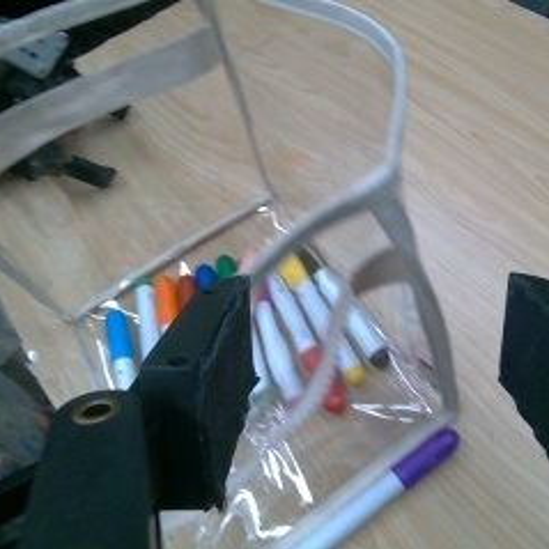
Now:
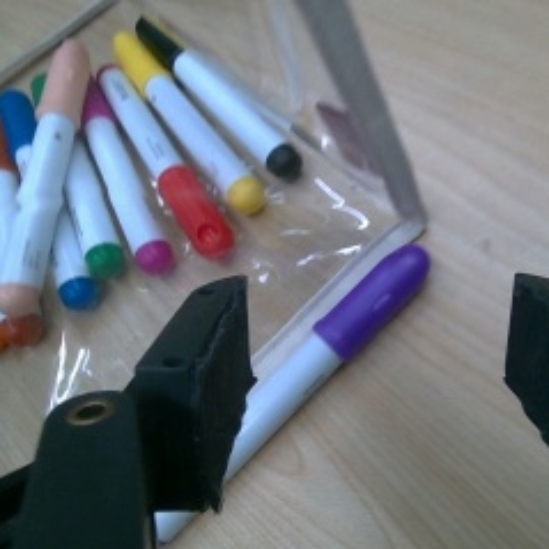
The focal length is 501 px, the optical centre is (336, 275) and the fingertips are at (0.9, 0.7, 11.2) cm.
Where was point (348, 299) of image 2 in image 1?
[411, 453]
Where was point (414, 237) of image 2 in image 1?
[450, 420]
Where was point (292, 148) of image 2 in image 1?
[387, 351]
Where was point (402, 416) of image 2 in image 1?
[433, 526]
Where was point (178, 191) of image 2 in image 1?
[315, 366]
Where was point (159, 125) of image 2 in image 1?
[303, 315]
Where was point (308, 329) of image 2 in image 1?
[387, 467]
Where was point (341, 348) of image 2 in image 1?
[405, 482]
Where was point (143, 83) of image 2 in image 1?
[295, 284]
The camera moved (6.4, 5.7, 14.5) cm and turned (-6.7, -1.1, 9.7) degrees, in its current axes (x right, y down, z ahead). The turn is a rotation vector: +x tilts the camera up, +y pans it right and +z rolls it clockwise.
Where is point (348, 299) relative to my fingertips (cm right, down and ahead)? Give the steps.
Match in image 1: (411, 453)
Lens distortion: small
With the camera's turn undone = (411, 453) rotated by (6.7, 1.1, -9.7) degrees = (442, 375)
Disparity in x = 442 − 348 = 94 px
Pixels from centre = 442 − 336 = 106 px
Depth = (focal length × move right − pixels from centre × move ahead) ÷ disparity = (501 × 6.4 − 106 × 14.5) ÷ 94 = (3206.4 − 1537) ÷ 94 = 1669.4 ÷ 94 = 17.8 cm
Right of the camera = (x − centre x) × depth ÷ focal length = (348 − 336) × 17.8 ÷ 501 = 0.4 cm
Down from the camera = (y − centre y) × depth ÷ focal length = (299 − 275) × 17.8 ÷ 501 = 0.9 cm
From the fingertips = (right, down, depth) − fingertips = (0.4, 0.9, 17.8) − (0.9, 0.7, 11.2) = (-0.5, 0.2, 6.6) cm
Between the fingers? no
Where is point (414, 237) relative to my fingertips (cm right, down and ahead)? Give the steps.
Match in image 1: (450, 420)
Lens distortion: small
With the camera's turn undone = (450, 420) rotated by (6.7, 1.1, -9.7) degrees = (475, 338)
Disparity in y = 338 − 237 = 101 px
Pixels from centre = 338 − 275 = 63 px
Depth = (focal length × move down − pixels from centre × move ahead) ÷ disparity = (501 × 5.7 − 63 × 14.5) ÷ 101 = (2855.7 − 913.5) ÷ 101 = 1942.2 ÷ 101 = 19.2 cm
Right of the camera = (x − centre x) × depth ÷ focal length = (414 − 336) × 19.2 ÷ 501 = 3.0 cm
Down from the camera = (y − centre y) × depth ÷ focal length = (237 − 275) × 19.2 ÷ 501 = -1.5 cm
From the fingertips = (right, down, depth) − fingertips = (3.0, -1.5, 19.2) − (0.9, 0.7, 11.2) = (2.1, -2.2, 8.0) cm
Between the fingers? no
